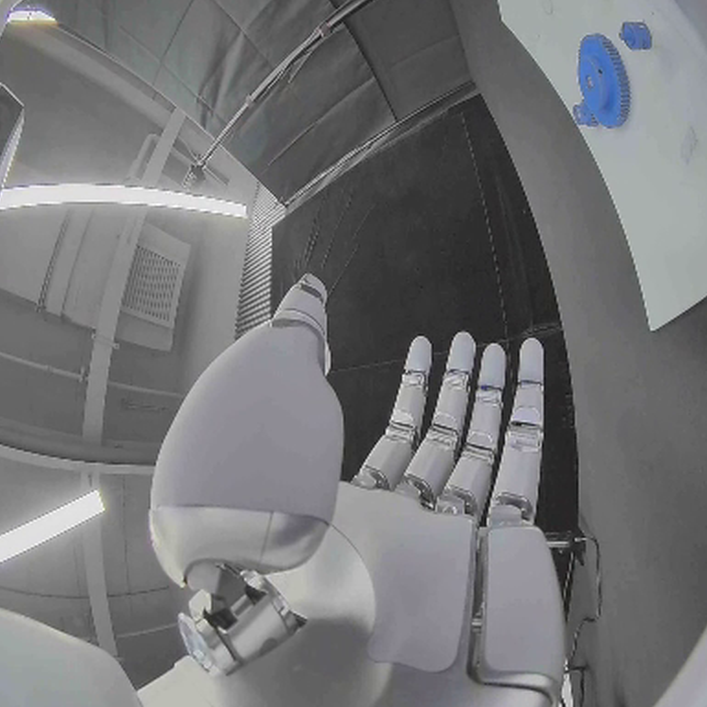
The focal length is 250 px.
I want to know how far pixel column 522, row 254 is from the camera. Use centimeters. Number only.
62.8
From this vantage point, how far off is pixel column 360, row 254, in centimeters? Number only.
94.2
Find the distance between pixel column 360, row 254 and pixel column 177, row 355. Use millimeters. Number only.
1588
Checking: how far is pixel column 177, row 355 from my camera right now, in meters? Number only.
1.654
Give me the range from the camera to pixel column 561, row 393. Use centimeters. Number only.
54.5
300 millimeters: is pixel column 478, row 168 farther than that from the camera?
Yes.
